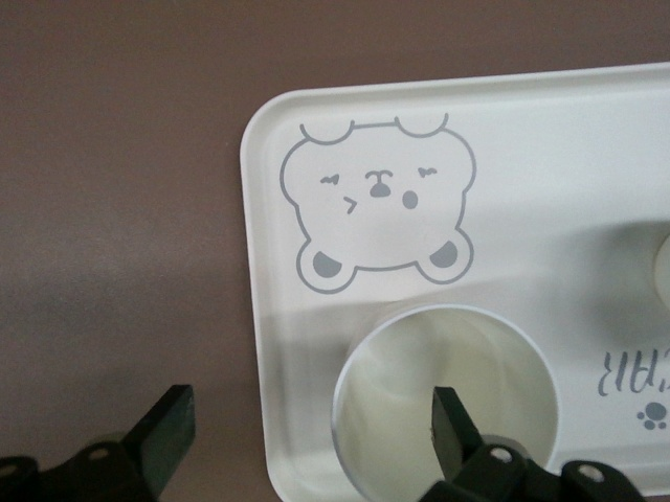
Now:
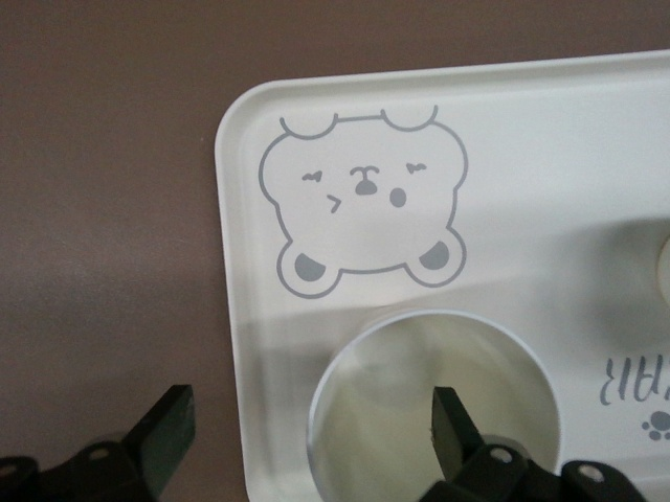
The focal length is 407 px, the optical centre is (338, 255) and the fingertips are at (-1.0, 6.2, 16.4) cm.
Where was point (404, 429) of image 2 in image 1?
[414, 416]
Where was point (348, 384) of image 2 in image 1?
[363, 374]
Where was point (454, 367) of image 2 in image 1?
[461, 359]
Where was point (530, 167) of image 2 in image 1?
[535, 172]
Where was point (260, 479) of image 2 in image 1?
[279, 461]
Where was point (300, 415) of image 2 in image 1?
[317, 402]
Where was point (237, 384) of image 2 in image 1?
[259, 373]
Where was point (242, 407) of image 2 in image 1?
[264, 394]
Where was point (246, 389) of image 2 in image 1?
[268, 378]
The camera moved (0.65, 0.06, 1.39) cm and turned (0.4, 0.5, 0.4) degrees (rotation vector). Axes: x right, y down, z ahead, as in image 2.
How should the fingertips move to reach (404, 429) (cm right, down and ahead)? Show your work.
Same point in image 1: (414, 416)
Lens distortion: small
Without the rotation = (414, 416) rotated by (-0.4, -0.5, -0.4) degrees = (412, 419)
Shift in y = 419 − 429 = -10 px
Pixels from centre = 419 − 255 = 164 px
Depth = (focal length × move down − pixels from centre × move ahead) / shift = (407 × 0.06 − 164 × 1.39) / (-10) = (24.42 − 227.96) / (-10) = -203.54 / (-10) = 20.4 cm
Right of the camera = (x − centre x) × depth / focal length = (404 − 338) × 20.4 / 407 = 3.3 cm
Down from the camera = (y − centre y) × depth / focal length = (429 − 255) × 20.4 / 407 = 8.7 cm
From the fingertips = (right, down, depth) − fingertips = (3.3, 8.7, 20.4) − (-1.0, 6.2, 16.4) = (4.3, 2.5, 4.0) cm
Would closing now pinch that exact spot? no
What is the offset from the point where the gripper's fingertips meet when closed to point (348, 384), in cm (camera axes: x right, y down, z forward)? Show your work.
Same point in image 1: (363, 374)
Lens distortion: small, but the point shifts too little to triangulate reliably
Depth ≈ 19.8 cm
Right of the camera = (x − centre x) × depth / focal length = (348 − 338) × 19.8 / 407 = 0.5 cm
Down from the camera = (y − centre y) × depth / focal length = (384 − 255) × 19.8 / 407 = 6.3 cm
From the fingertips = (right, down, depth) − fingertips = (0.5, 6.3, 19.8) − (-1.0, 6.2, 16.4) = (1.5, 0.1, 3.4) cm
Would closing now pinch that exact spot? no
